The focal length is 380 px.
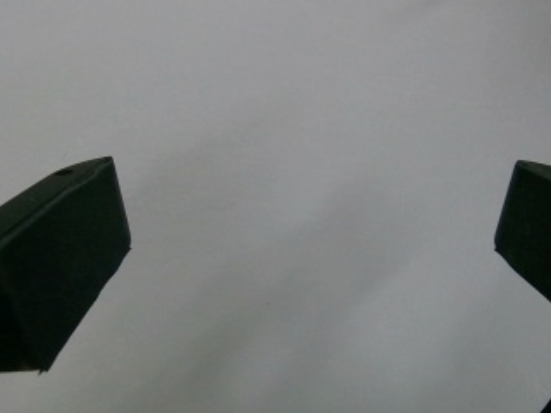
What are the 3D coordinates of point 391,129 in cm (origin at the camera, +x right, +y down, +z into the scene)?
(6.4, -4.2, 20.4)

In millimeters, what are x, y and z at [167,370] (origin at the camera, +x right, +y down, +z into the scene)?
(-42, 65, 149)

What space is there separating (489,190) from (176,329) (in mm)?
166

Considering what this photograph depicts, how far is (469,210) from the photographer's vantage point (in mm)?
182

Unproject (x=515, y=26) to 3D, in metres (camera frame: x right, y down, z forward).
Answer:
(0.162, -0.121, 0.243)

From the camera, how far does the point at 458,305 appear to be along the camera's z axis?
0.530ft

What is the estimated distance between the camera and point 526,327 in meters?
0.157

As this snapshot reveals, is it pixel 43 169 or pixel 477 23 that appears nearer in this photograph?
pixel 43 169

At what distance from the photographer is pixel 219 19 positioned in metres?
0.242

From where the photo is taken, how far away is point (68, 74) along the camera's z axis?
0.718 feet

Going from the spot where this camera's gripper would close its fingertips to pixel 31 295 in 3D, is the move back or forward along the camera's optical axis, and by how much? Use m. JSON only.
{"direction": "back", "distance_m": 0.046}

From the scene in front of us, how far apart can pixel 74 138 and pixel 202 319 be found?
118mm

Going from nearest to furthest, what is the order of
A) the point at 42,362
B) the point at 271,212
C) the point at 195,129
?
1. the point at 42,362
2. the point at 271,212
3. the point at 195,129

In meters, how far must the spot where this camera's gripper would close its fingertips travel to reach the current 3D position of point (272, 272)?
0.070

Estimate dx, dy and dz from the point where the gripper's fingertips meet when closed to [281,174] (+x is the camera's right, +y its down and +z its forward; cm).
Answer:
(-0.6, -1.2, 8.3)

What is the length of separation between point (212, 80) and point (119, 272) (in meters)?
0.120

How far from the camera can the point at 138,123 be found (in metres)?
0.204

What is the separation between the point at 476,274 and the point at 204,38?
0.204 meters

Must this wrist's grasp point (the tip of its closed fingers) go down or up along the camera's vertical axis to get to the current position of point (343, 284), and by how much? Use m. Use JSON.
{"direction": "down", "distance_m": 0.039}

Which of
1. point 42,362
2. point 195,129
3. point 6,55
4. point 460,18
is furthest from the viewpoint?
point 460,18

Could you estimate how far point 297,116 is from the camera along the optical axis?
0.208m

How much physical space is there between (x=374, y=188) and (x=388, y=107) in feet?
0.180

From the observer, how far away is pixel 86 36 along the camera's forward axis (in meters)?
0.233

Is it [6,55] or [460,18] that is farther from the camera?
[460,18]

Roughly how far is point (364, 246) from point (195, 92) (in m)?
0.128

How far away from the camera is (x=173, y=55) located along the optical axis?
0.744 ft

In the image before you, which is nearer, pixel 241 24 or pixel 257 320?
pixel 257 320
